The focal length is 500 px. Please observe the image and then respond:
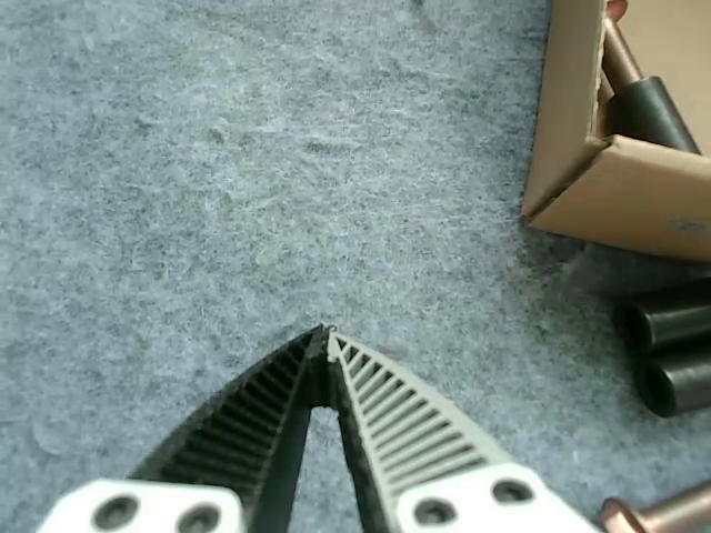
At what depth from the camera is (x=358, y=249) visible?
0.165 meters

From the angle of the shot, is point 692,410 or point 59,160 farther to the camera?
point 59,160

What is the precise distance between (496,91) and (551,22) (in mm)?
34

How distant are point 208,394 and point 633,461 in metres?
0.127

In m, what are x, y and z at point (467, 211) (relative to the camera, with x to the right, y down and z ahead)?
(0.038, -0.019, 0.168)

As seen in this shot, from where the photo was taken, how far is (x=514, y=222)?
0.167m

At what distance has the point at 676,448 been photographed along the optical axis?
0.148 metres

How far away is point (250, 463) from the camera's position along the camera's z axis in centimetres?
8.2

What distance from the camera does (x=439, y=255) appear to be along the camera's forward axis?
0.538 feet

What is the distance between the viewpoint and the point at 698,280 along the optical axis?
0.152 m

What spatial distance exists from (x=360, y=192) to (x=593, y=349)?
89 mm

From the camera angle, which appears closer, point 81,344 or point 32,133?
point 81,344

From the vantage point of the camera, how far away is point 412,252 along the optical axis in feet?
0.539

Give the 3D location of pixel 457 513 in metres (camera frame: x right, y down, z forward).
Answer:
(0.014, 0.034, 0.069)

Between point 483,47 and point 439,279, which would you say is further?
point 483,47

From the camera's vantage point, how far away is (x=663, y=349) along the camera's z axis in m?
0.144

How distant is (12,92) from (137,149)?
5.4cm

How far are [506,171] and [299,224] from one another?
7.3 centimetres

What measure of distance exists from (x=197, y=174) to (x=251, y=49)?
0.053m

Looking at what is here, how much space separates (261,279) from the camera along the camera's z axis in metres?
0.162

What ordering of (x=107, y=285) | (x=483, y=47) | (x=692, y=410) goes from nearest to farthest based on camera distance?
(x=692, y=410)
(x=107, y=285)
(x=483, y=47)

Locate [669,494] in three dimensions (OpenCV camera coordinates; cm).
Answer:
(9.1, 6.6, 14.4)

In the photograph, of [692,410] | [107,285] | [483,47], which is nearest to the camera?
[692,410]
